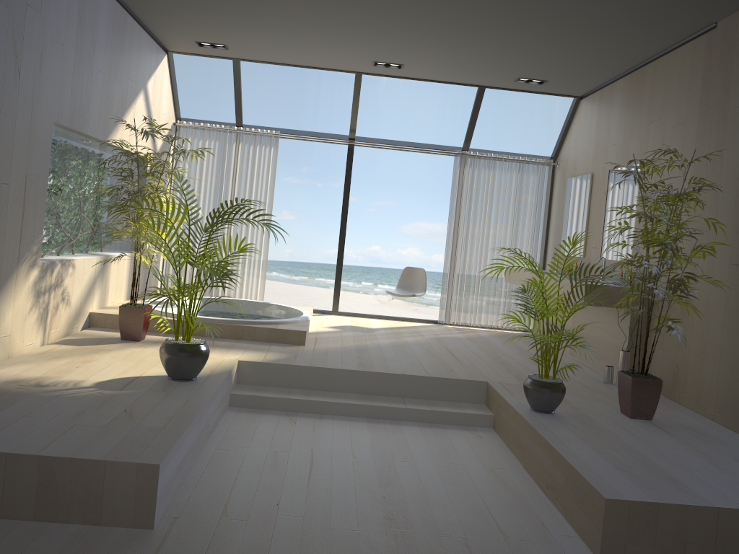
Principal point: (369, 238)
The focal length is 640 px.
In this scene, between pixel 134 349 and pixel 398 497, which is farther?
pixel 134 349

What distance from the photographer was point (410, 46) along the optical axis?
586 cm

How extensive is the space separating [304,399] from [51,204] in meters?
2.27

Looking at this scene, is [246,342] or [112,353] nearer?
[112,353]

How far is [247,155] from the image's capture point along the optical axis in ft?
24.7

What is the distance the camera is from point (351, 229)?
17.9m

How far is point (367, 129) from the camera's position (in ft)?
58.8

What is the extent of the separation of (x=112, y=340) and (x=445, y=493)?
2921mm

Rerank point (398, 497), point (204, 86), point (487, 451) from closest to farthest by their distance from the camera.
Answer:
point (398, 497) → point (487, 451) → point (204, 86)

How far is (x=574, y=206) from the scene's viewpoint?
6949mm

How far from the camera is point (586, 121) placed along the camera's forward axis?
6895 millimetres

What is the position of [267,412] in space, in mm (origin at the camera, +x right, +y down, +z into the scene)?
(-690, 1174, 4317)

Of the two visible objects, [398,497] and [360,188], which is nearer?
[398,497]

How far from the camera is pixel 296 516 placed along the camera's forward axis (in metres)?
2.80

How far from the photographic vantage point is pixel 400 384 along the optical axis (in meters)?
4.69

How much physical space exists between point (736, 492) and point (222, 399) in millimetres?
2844

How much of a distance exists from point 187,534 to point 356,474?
104cm

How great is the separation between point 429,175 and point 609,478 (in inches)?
601

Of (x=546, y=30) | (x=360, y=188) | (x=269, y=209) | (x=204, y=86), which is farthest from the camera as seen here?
(x=360, y=188)

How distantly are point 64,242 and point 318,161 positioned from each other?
1318 cm

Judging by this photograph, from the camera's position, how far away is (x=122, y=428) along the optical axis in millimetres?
2933

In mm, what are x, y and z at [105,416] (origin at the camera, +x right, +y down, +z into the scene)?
(-1273, 859, 3084)

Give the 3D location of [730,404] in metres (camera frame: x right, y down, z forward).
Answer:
(2.27, 1.04, 4.02)
